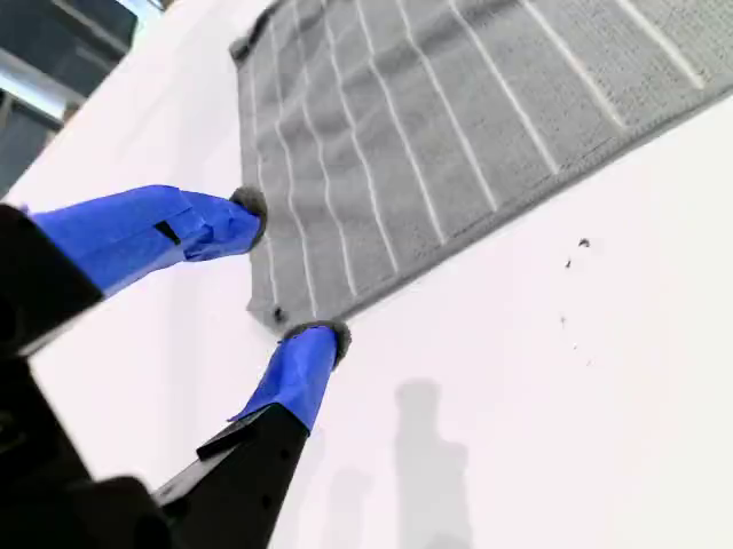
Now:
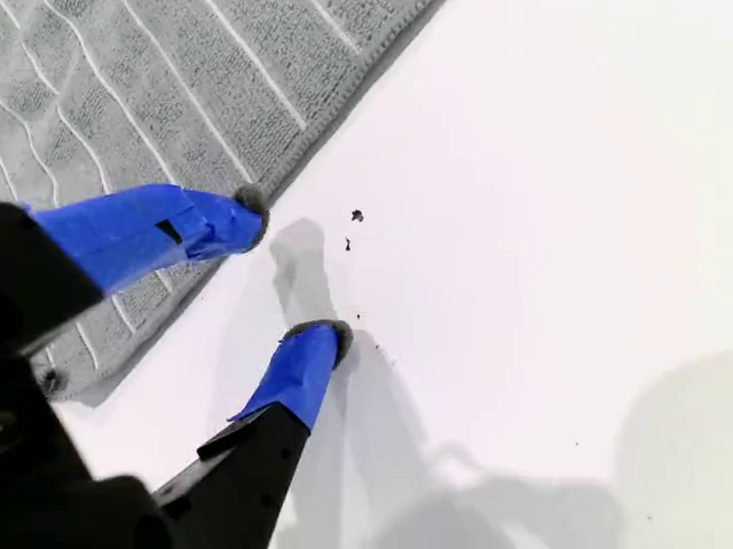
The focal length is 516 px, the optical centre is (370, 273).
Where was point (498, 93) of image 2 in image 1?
out of view
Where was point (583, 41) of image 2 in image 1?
out of view
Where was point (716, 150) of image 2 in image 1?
out of view
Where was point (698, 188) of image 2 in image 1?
out of view
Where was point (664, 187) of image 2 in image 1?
out of view
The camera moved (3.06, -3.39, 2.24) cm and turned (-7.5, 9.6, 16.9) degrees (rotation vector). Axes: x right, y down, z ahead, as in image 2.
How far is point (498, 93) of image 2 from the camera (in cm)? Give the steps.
Same point in image 1: out of view, so can't triangulate
Depth ≈ 13.4 cm
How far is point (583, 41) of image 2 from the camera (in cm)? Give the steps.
Same point in image 1: out of view, so can't triangulate
Depth ≈ 12.4 cm
